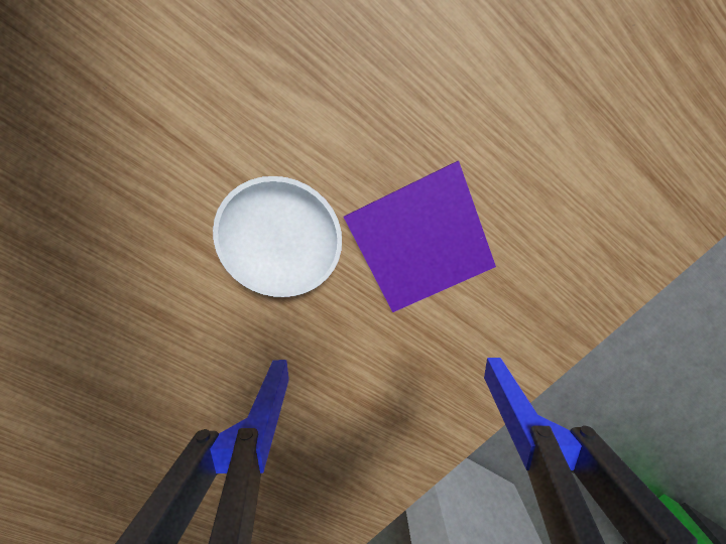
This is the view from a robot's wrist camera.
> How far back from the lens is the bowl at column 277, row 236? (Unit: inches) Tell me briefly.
It's about 9.9 inches away.
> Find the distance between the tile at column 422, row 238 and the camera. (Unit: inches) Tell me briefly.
Somewhere near 10.2 inches.
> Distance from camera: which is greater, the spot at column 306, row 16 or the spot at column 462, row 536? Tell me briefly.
My answer is the spot at column 462, row 536.
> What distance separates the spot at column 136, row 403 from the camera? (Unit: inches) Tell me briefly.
The camera is 12.0 inches from the spot at column 136, row 403.
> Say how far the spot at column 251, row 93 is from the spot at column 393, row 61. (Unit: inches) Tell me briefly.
Looks like 3.4 inches.
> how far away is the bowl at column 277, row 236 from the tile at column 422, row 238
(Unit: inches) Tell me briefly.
Straight line: 4.0 inches.
